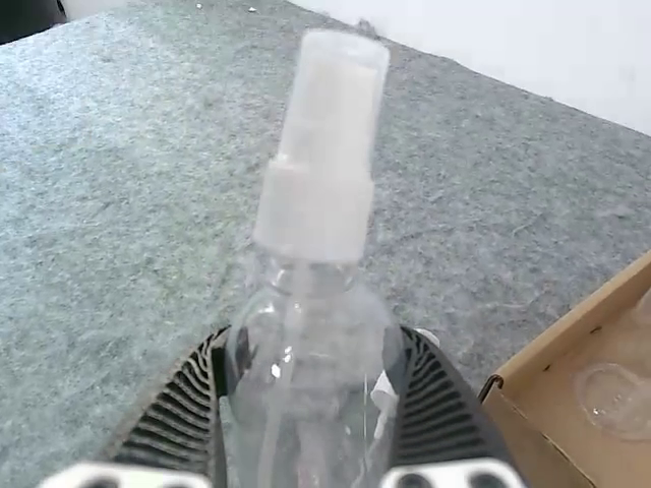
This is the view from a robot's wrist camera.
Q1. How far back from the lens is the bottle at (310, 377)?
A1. The camera is 11.2 centimeters from the bottle at (310, 377).

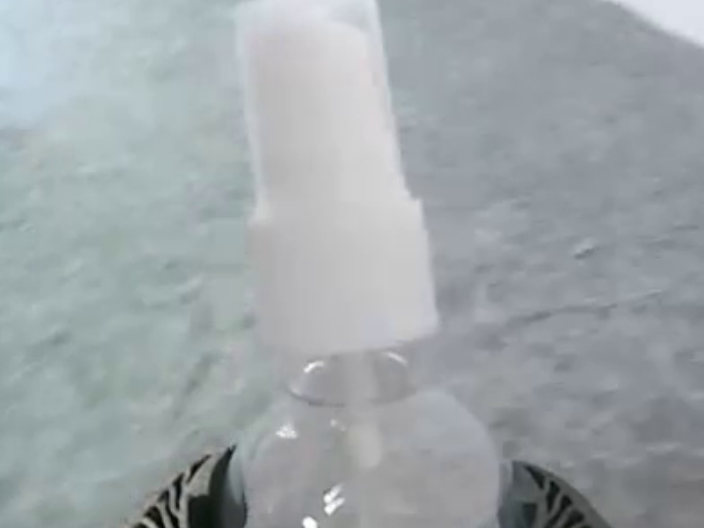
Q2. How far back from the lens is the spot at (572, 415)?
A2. The camera is 26.6 centimeters from the spot at (572, 415).

